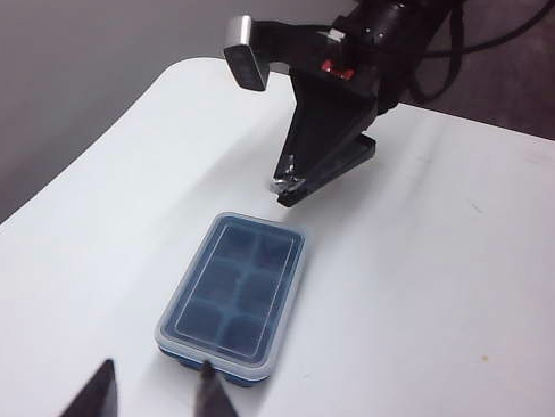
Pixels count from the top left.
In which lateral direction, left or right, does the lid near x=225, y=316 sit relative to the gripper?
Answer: It's right for the lid near x=225, y=316.
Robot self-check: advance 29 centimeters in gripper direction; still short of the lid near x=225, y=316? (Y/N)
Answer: N
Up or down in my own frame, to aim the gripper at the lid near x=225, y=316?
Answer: Move the gripper down.
